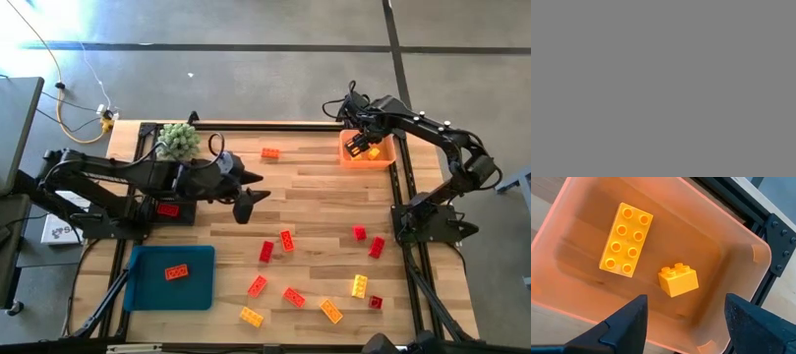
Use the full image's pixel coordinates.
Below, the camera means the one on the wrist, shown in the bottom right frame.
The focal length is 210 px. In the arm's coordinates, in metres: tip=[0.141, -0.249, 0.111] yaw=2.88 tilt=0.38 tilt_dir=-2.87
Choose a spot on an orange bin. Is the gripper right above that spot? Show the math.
Orange bin: at (548, 288)
Going straight down, the gripper lands at: (641, 265)
Gap right in the image ≈ -0.083 m
Gap up in the image ≈ -0.007 m
Image right, in the arm's axes = (cos(yaw), sin(yaw)) = (cos(2.88), sin(2.88)) = (-0.966, 0.259)
Image up, in the arm's axes = (-sin(yaw), cos(yaw)) = (-0.259, -0.966)
Move = gap right · image right + gap up · image up = -0.083 · (-0.966, 0.259) + (-0.007) · (-0.259, -0.966) = (0.082, -0.015) m
Goal = tip + move = (0.141, -0.249) + (0.082, -0.015) = (0.223, -0.264) m
Distance to move = √(0.082² + (-0.015)²) = 0.083 m
Lined up (within 0.02 m)? 0.083 ≥ 0.02, so no
